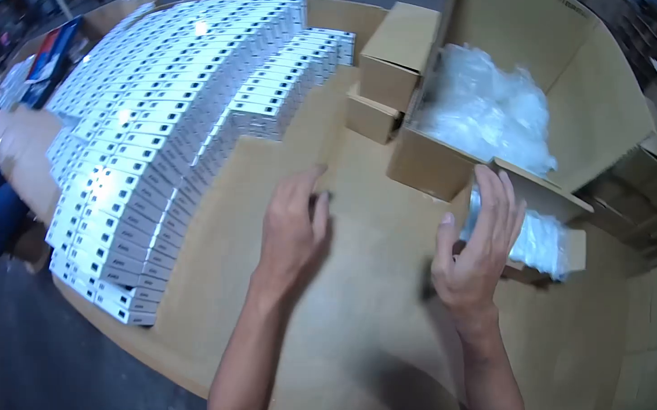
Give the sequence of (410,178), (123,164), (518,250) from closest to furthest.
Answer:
(123,164) → (518,250) → (410,178)

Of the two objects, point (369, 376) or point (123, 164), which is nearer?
point (123, 164)

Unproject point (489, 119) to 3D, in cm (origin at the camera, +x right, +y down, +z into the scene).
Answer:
(28.0, -14.7, 40.7)

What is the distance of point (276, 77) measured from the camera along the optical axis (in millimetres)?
487

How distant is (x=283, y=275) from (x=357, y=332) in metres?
0.166

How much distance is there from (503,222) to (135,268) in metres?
0.484

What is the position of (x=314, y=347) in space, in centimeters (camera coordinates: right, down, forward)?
(-1.9, 22.1, 39.0)

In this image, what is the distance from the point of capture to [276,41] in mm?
491

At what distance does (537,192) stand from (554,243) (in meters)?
0.117

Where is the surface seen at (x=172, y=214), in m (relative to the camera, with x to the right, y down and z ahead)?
(-0.259, 0.016, 0.412)

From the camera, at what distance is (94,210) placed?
297mm

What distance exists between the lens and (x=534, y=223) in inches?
14.64

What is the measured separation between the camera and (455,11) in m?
0.394

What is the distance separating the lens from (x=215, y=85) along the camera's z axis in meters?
0.401

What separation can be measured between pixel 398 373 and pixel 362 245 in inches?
8.73

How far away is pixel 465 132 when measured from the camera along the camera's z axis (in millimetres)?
388

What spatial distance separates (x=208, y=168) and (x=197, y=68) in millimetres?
183

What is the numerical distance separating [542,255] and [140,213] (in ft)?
2.033

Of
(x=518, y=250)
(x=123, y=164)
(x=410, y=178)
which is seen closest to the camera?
(x=123, y=164)

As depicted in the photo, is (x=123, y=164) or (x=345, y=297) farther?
(x=345, y=297)

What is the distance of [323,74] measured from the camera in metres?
0.565

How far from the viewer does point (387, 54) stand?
1.212ft

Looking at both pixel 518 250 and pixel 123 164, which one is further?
pixel 518 250
